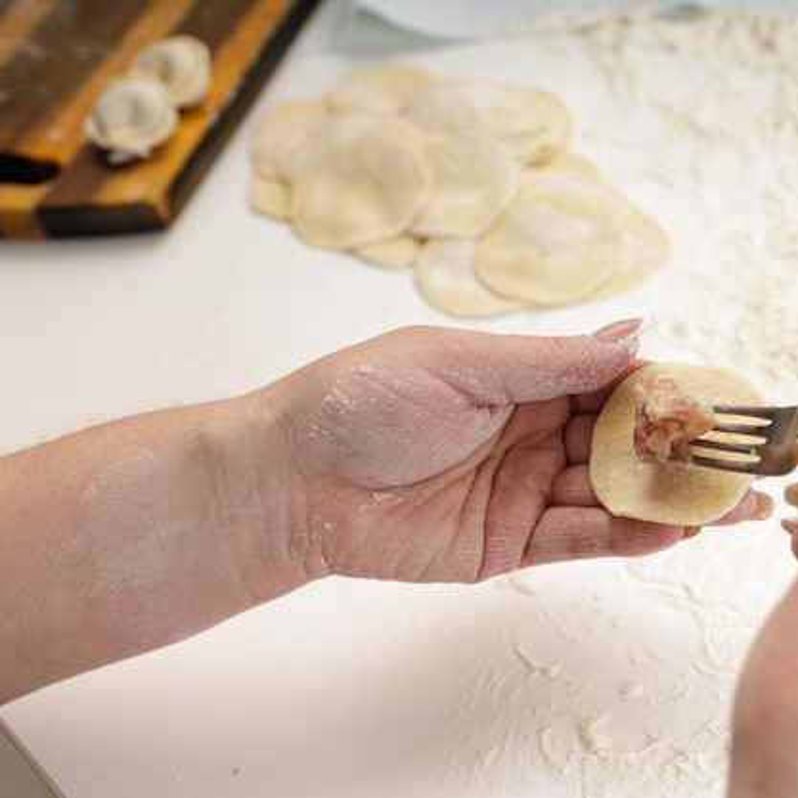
<question>Planning a pinch grasp on the raw dumpling at <668, 479>: how wide is it?</question>
<answer>57 millimeters.</answer>
<question>How far would I have to move to get from the raw dumpling at <668, 479> to the stack of dough circle at <454, 192> in a straight line?</question>
<answer>242 millimeters.</answer>
<question>Report the longest visible dimension of the stack of dough circle at <454, 192>.</question>
<answer>193 millimeters.</answer>
<question>Distance from camera: which is greater, the raw dumpling at <668, 479> or the stack of dough circle at <454, 192>?</question>
<answer>The stack of dough circle.</answer>
